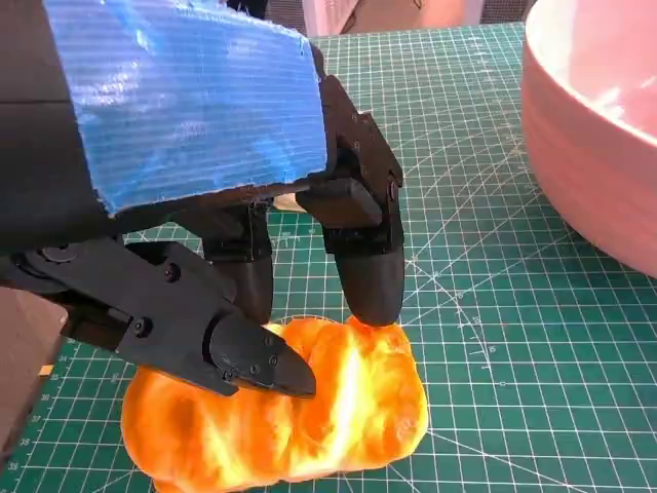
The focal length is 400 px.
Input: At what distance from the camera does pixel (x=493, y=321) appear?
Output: Roughly 19 centimetres from the viewpoint.
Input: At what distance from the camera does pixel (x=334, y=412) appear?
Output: Roughly 12 centimetres from the viewpoint.
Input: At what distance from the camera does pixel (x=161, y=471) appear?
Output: Roughly 11 centimetres from the viewpoint.
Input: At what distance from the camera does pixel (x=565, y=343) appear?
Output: Roughly 18 centimetres from the viewpoint.
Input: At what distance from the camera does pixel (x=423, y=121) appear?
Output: Roughly 30 centimetres from the viewpoint.
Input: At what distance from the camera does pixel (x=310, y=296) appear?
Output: Roughly 21 centimetres from the viewpoint.
